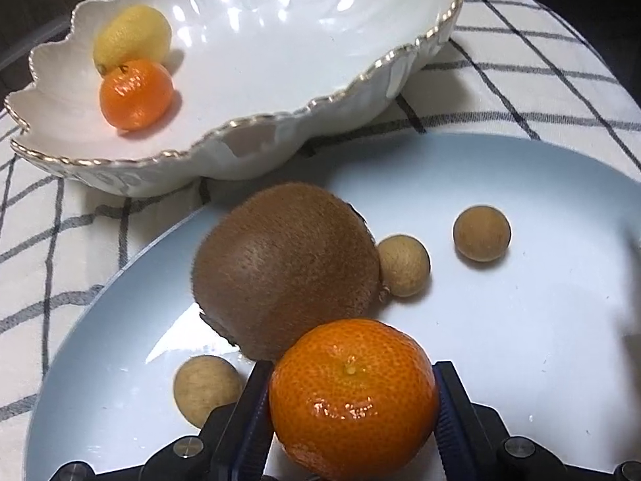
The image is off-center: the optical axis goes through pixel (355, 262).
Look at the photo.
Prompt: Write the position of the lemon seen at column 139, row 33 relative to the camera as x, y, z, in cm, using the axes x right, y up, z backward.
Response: (-13.9, 15.3, -20.4)

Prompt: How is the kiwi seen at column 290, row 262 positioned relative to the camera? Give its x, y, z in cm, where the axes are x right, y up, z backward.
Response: (-1.8, 0.2, -11.7)

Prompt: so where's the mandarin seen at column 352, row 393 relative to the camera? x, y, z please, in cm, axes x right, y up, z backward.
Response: (0.0, -2.9, -9.2)

